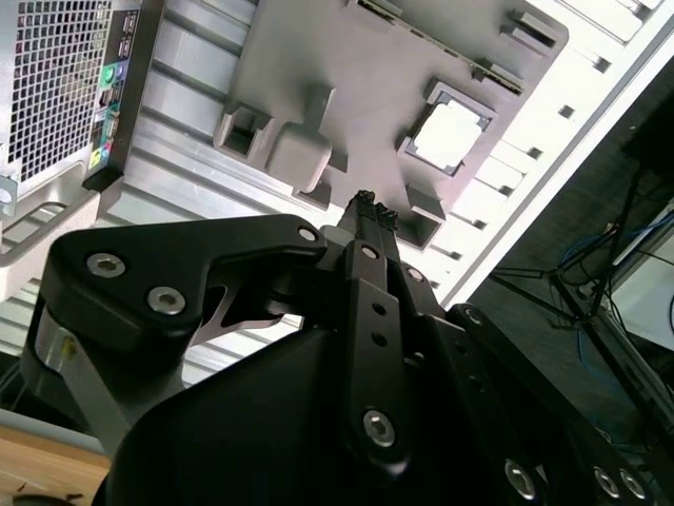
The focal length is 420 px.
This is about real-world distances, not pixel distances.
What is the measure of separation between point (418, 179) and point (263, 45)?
0.168 meters

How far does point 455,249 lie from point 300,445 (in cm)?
37.6

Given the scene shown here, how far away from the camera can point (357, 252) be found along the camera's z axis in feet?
0.383

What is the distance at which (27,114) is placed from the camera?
0.229m

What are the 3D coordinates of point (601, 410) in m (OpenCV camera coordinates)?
(1.143, 0.684, 1.771)

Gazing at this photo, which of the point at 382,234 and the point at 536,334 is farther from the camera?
the point at 536,334

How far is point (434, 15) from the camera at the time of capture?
0.994 ft

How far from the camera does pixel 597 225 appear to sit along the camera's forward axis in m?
1.323

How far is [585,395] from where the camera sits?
1.727 meters

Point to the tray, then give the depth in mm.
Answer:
(349, 63), 324 mm

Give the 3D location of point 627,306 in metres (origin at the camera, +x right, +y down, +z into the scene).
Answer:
(0.933, 0.176, 1.320)

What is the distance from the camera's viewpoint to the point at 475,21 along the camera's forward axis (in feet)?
0.997

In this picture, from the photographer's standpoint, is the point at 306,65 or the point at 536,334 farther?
the point at 536,334

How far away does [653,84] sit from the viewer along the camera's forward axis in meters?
1.095

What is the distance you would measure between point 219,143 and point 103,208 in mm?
124

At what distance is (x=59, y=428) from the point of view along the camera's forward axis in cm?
88.7

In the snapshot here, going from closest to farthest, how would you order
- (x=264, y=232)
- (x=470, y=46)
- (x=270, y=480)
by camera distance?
1. (x=270, y=480)
2. (x=264, y=232)
3. (x=470, y=46)

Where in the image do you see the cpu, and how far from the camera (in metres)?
(448, 136), 0.334 metres

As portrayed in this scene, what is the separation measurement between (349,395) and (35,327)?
0.062 metres
